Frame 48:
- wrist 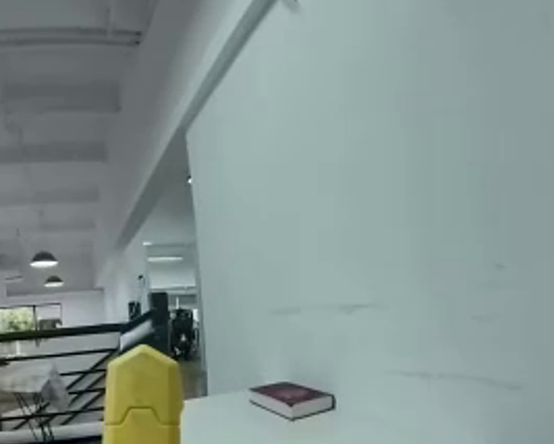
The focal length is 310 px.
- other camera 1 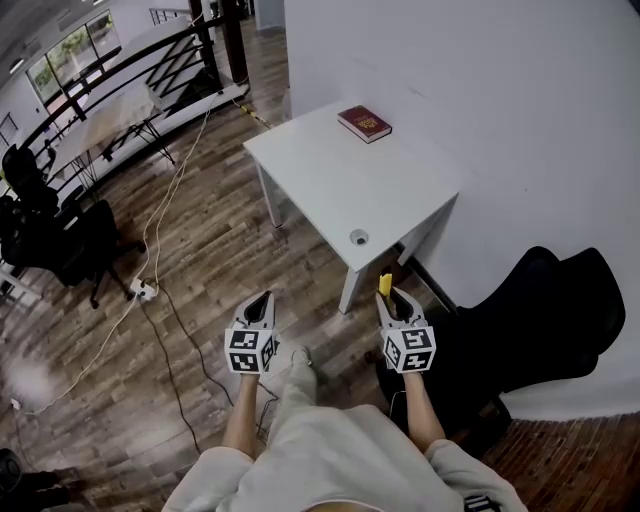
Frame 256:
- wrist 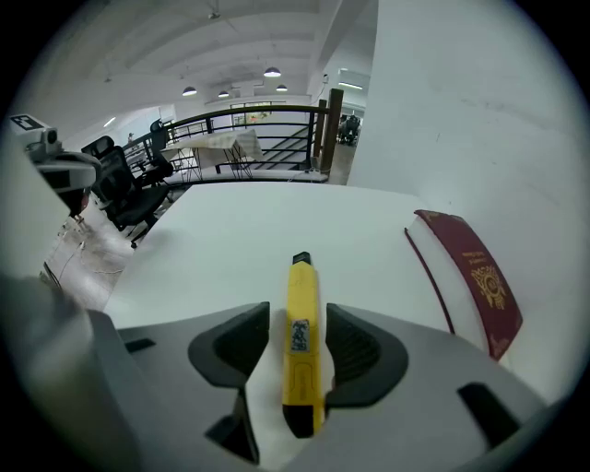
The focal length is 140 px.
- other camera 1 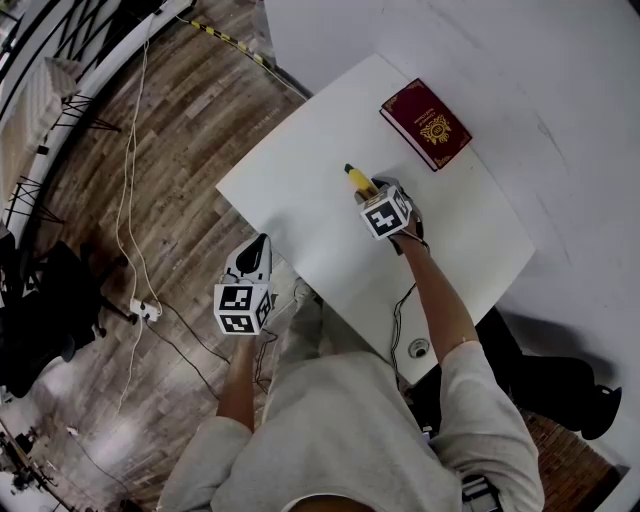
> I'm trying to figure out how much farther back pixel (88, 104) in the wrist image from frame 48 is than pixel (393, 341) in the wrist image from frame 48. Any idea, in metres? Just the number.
2.62
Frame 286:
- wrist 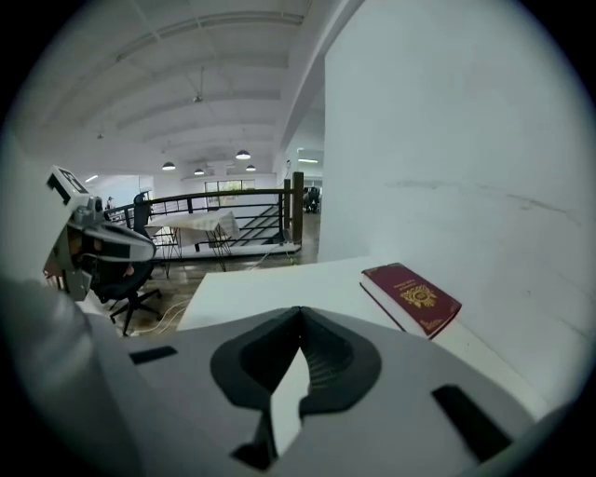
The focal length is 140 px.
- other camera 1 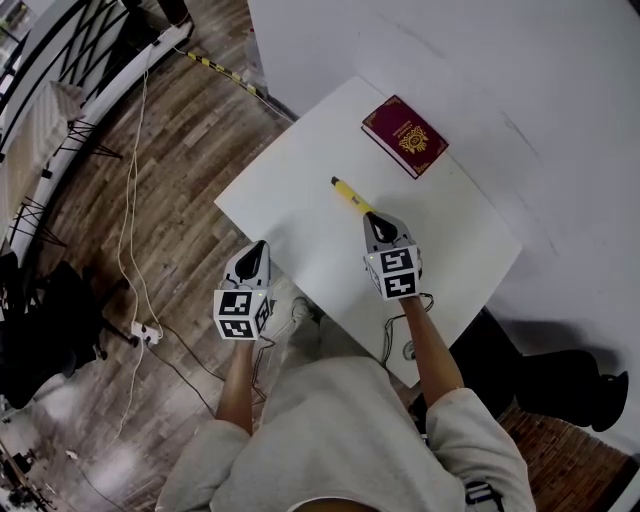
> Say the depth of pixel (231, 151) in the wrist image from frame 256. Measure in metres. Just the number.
1.37
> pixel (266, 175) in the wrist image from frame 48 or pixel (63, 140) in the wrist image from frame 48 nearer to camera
pixel (266, 175) in the wrist image from frame 48
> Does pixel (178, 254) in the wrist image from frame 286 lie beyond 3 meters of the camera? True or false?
false
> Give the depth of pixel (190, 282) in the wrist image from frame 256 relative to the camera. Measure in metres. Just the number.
0.14
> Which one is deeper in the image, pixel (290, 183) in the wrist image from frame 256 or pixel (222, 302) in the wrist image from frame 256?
pixel (290, 183) in the wrist image from frame 256
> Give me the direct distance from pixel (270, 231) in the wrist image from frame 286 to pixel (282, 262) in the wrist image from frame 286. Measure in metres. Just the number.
0.84
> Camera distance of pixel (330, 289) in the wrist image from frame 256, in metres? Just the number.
0.15
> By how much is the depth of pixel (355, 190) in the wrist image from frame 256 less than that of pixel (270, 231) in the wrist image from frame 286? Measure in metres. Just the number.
2.42
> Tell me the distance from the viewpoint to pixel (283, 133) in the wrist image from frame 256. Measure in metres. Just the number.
2.14
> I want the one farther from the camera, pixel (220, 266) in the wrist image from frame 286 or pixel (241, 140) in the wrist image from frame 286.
pixel (241, 140) in the wrist image from frame 286
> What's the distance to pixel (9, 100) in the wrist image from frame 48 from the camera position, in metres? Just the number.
2.81
